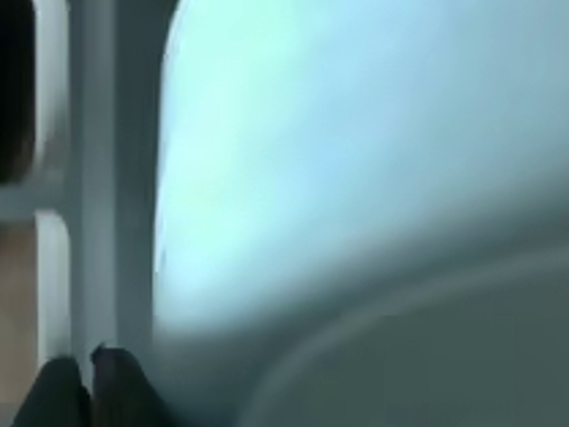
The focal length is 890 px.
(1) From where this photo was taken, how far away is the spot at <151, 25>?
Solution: Approx. 6.5 inches
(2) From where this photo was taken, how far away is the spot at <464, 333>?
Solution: Approx. 3.9 inches
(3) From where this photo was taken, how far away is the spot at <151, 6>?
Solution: Approx. 6.4 inches
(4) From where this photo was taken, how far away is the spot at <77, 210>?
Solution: Approx. 6.0 inches
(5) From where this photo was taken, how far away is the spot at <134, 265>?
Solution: Approx. 6.5 inches
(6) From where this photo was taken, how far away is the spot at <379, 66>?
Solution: Approx. 3.5 inches
